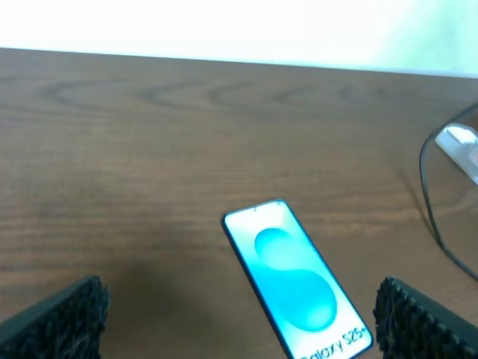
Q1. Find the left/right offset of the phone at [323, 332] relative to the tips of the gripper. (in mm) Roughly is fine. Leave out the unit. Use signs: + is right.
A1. +64

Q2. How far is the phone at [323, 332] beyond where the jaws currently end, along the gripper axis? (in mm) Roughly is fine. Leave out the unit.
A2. 109

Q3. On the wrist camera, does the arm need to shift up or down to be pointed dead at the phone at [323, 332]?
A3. down

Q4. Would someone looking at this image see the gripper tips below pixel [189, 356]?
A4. no

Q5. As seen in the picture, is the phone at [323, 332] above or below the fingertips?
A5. below

